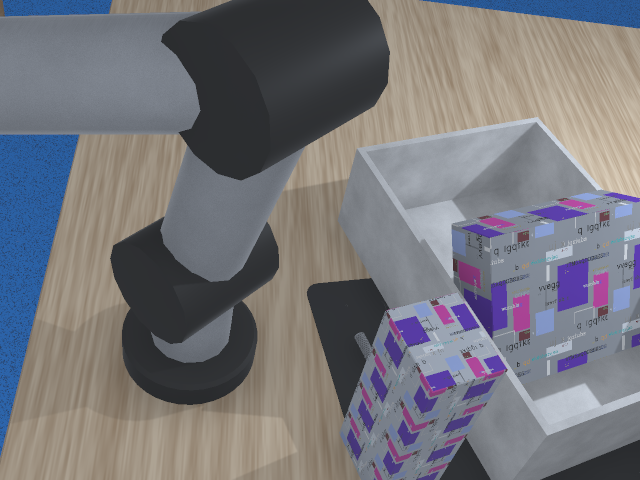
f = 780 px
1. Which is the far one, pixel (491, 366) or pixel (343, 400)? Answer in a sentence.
Comparing pixel (491, 366) with pixel (343, 400), the object at greater depth is pixel (343, 400).
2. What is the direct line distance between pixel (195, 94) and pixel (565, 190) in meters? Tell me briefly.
The straight-line distance between pixel (195, 94) and pixel (565, 190) is 0.606 metres.
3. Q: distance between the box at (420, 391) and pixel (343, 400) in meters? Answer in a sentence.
Taking depth into account, the box at (420, 391) and pixel (343, 400) are 0.214 metres apart.
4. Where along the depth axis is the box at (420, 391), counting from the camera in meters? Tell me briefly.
The box at (420, 391) is at a depth of 0.595 metres.
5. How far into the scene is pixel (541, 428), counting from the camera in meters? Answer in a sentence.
In this image, the depth of pixel (541, 428) is roughly 0.673 metres.
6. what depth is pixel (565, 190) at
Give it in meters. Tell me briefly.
The photo places pixel (565, 190) at a depth of 0.954 metres.
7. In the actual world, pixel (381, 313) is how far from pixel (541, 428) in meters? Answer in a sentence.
The actual distance between pixel (381, 313) and pixel (541, 428) is close to 0.255 metres.
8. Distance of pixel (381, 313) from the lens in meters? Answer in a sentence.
The distance from the camera to pixel (381, 313) comes out to 0.882 metres.
